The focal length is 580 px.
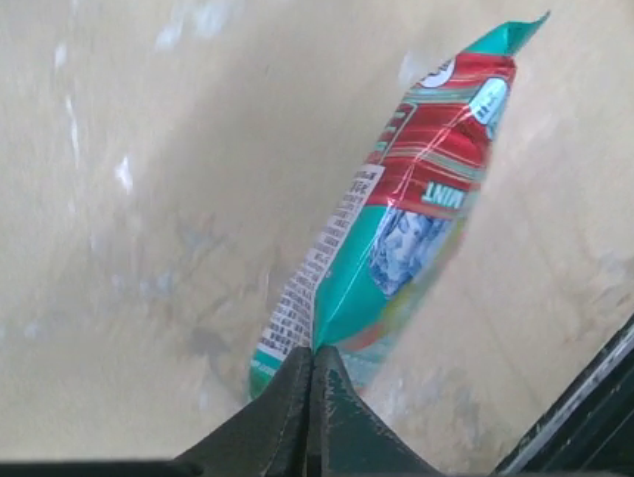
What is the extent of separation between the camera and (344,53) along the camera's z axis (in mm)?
255

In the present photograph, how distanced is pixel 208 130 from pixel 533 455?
239mm

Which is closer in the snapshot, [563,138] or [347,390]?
[347,390]

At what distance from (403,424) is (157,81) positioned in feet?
0.65

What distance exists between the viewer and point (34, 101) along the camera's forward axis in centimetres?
23.4

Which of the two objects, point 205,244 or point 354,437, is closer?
point 354,437

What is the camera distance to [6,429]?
0.25m

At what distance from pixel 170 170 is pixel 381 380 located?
0.457 ft

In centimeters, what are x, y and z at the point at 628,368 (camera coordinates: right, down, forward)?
(17.4, 7.2, 30.7)

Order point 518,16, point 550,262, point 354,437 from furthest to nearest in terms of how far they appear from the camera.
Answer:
point 550,262 → point 518,16 → point 354,437

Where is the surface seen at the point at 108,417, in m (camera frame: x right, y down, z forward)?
(-0.093, 0.080, 0.256)

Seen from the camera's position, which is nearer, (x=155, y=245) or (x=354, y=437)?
(x=354, y=437)

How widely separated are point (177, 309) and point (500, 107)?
16.4 cm

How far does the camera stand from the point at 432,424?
289 millimetres

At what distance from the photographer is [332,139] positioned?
25.9 cm

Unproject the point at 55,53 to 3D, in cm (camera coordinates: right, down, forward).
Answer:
(-10.3, -7.2, 23.3)

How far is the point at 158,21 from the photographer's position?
239 mm

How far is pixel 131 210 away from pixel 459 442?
19.9 cm

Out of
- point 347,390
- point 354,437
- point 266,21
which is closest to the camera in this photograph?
point 354,437

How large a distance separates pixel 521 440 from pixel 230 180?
0.676 feet

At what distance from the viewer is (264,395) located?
10.8 cm

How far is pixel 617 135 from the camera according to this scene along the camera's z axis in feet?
0.94

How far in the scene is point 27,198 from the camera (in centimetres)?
23.8
